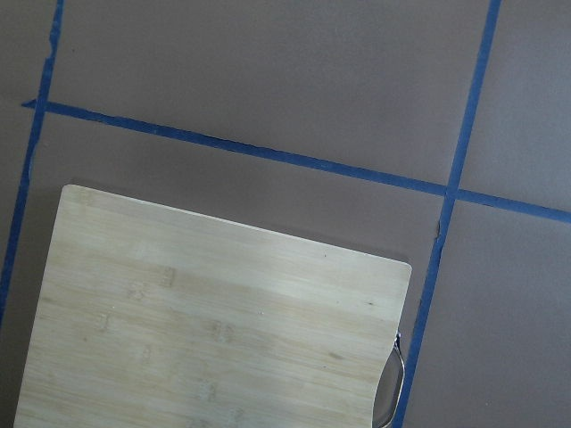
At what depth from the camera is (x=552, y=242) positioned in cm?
39.6

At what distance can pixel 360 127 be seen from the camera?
396 mm

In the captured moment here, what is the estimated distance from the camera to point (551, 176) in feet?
1.296

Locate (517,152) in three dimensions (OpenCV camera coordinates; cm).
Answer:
(22.1, -5.7, 39.5)

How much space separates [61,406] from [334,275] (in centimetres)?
28.7

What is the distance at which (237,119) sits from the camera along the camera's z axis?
15.65 inches

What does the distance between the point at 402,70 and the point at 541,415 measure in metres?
0.360

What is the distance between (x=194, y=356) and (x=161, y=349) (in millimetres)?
32

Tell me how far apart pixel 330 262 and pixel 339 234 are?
0.030 m

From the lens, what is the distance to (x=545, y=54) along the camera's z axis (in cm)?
39.3

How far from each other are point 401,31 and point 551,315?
310mm

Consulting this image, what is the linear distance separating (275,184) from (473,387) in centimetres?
27.5

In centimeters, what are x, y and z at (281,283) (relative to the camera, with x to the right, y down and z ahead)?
(-0.5, 6.6, 38.7)

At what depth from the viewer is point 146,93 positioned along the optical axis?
398 mm

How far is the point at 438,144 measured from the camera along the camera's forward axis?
1.298ft

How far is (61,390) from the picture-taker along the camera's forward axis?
0.390 metres

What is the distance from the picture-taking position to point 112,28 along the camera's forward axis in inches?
15.65

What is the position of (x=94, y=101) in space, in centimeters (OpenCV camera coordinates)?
(-18.6, -10.8, 39.9)
